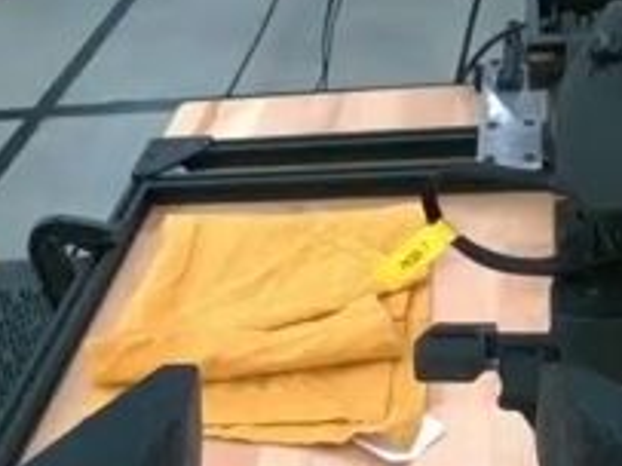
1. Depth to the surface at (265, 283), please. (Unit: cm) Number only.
73.6
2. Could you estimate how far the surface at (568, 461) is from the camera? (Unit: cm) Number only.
9.7
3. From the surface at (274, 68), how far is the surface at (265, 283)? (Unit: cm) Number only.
237.0
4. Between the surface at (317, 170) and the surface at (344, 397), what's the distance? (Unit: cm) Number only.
26.0
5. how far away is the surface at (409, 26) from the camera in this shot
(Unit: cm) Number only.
307.5
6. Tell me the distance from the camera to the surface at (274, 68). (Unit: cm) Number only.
304.3
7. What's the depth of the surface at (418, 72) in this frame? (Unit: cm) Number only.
282.6
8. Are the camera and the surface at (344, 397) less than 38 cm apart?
No.
